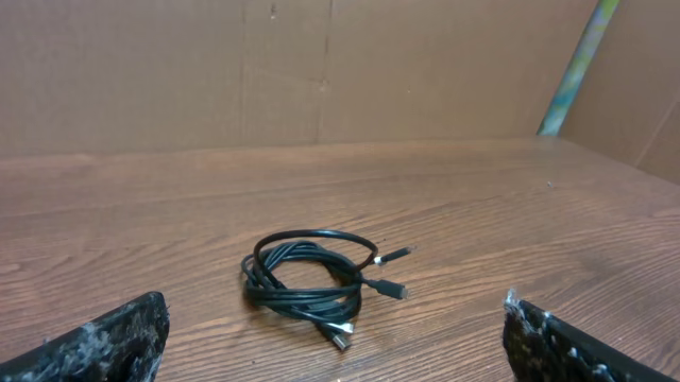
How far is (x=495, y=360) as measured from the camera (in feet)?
0.97

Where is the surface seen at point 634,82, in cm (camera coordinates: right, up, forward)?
(72.4, 27.2, 84.4)

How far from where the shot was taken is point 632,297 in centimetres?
39.4

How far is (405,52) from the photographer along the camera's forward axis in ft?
2.21

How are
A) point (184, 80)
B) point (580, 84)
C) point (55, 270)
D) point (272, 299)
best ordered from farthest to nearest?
1. point (580, 84)
2. point (184, 80)
3. point (55, 270)
4. point (272, 299)

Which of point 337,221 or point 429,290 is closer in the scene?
point 429,290

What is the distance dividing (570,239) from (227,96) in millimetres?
567

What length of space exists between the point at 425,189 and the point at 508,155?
1.075ft

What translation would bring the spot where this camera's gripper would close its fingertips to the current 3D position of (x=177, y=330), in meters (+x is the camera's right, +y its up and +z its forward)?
(-0.133, -0.079, 0.185)

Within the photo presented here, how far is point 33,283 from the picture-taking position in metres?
0.30

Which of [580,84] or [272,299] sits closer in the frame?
[272,299]

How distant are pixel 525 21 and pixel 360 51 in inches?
16.55

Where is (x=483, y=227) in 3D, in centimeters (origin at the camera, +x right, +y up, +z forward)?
(20.1, -5.0, 48.7)

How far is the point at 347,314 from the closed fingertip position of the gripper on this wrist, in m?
0.21

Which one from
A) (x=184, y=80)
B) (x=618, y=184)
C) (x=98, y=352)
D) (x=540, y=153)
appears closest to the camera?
(x=98, y=352)

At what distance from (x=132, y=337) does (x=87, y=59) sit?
0.53m

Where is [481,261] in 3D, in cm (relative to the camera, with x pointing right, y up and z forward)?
(17.0, -8.4, 41.7)

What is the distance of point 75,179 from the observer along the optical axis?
0.46 m

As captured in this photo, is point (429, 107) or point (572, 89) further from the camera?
point (572, 89)

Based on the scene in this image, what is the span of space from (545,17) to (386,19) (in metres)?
0.43

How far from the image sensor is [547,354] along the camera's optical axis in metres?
0.08

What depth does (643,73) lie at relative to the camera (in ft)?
2.71

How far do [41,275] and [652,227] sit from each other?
2.683ft

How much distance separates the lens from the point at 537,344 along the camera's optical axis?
8.0cm

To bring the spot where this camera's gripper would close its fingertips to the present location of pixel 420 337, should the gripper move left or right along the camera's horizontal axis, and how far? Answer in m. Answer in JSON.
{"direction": "right", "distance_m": 0.071}

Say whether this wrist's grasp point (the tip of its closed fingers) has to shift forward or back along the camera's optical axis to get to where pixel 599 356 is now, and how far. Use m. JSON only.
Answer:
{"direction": "back", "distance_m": 0.031}

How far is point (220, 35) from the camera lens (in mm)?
522
